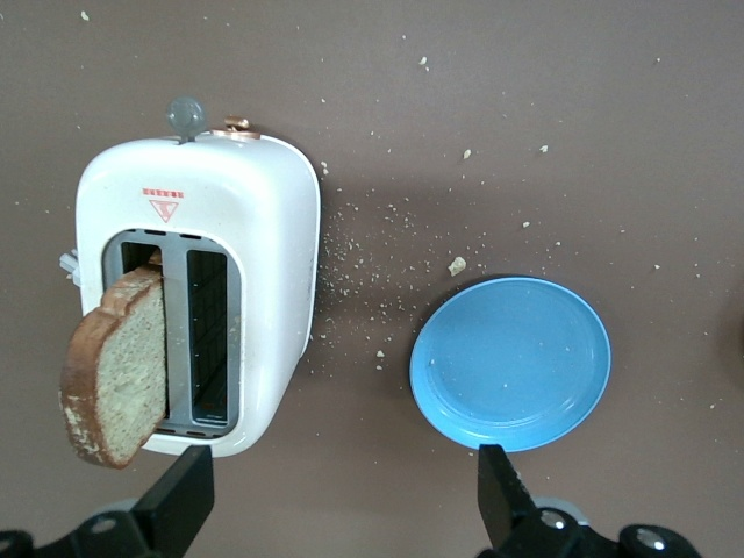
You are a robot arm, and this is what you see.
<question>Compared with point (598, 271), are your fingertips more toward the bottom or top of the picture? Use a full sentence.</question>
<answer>The fingertips are nearer the bottom of the picture than point (598, 271).</answer>
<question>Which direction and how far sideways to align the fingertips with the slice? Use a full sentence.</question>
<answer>The left/right gap between the gripper fingers and the slice measures 13.5 centimeters to the left.</answer>
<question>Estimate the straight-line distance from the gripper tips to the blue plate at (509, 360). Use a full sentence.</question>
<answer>The Euclidean distance from the gripper fingertips to the blue plate is 33.7 centimeters.</answer>
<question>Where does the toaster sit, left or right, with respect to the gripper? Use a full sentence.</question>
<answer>In the photo, the toaster is found to the left of the gripper.</answer>
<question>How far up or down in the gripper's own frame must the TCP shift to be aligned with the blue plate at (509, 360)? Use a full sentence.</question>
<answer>For the arm to point straight at the blue plate at (509, 360), its up/down shift in gripper coordinates is 4.4 centimeters down.</answer>
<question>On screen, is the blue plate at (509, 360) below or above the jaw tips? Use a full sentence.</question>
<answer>In the image, the blue plate at (509, 360) is above the jaw tips.</answer>
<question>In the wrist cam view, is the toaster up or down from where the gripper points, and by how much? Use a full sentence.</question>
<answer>The gripper's vertical error to the toaster, expressed in its own frame, is 10.3 centimeters up.</answer>
